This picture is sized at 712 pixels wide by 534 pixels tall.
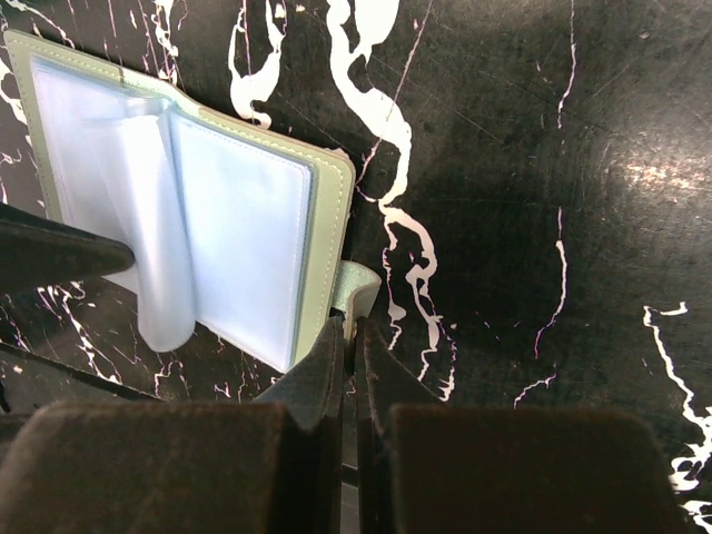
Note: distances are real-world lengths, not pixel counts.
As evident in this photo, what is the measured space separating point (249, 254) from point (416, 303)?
0.213 ft

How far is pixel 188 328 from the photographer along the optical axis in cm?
20.2

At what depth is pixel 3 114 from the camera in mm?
203

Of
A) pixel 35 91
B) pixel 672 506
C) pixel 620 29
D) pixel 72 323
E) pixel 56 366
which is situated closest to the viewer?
pixel 672 506

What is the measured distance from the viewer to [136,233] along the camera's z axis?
0.588 feet

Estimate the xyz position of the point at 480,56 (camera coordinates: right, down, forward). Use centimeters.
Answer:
(3.2, -5.6, 11.3)

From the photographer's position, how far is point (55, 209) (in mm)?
212

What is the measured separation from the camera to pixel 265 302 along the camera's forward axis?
0.568ft

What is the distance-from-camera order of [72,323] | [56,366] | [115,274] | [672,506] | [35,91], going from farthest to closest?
[56,366], [72,323], [115,274], [35,91], [672,506]

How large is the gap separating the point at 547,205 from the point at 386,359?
65mm

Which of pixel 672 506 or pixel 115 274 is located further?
pixel 115 274

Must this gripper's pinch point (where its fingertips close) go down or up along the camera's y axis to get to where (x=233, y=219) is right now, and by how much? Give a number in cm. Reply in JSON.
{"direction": "up", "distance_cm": 3.9}

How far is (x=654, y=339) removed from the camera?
130 mm

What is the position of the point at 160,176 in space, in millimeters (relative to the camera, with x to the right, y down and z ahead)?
(-74, -36, 163)

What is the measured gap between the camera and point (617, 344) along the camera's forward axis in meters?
0.135

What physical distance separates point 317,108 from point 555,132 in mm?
71

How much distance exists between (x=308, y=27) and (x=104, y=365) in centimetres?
25.3

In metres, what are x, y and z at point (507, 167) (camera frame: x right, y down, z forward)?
(0.043, -0.030, 0.124)

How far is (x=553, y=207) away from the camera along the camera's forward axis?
0.124m

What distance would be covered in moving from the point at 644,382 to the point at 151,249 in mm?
186

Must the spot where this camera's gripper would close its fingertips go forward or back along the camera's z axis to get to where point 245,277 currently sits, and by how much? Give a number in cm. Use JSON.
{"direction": "forward", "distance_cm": 2.3}

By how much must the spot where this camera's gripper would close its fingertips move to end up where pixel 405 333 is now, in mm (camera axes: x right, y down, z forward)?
(20, 4, 18)

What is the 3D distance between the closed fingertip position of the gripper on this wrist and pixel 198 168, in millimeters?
80

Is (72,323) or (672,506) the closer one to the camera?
(672,506)

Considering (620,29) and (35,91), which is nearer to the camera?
(620,29)

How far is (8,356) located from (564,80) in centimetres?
43.0

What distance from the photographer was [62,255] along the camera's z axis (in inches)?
6.91
